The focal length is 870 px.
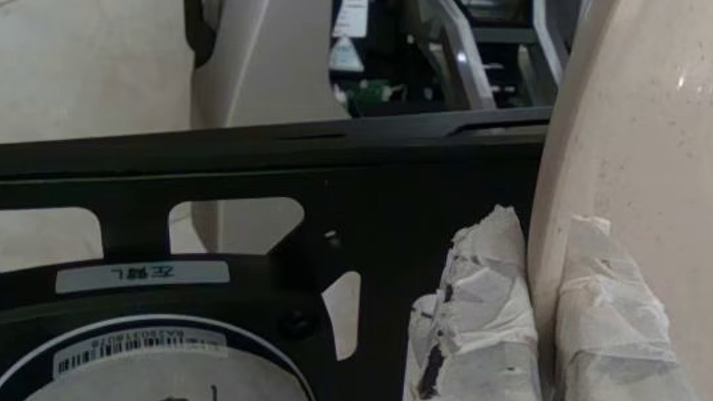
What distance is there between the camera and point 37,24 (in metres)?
1.080

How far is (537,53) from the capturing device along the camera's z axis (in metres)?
0.884

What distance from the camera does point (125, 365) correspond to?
0.206 meters

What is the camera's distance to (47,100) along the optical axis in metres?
1.126

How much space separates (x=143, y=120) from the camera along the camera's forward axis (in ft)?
3.787

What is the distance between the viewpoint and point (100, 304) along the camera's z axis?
218 mm

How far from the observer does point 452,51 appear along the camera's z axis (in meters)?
0.866

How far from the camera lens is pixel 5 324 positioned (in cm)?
21.2

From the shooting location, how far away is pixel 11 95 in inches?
43.88
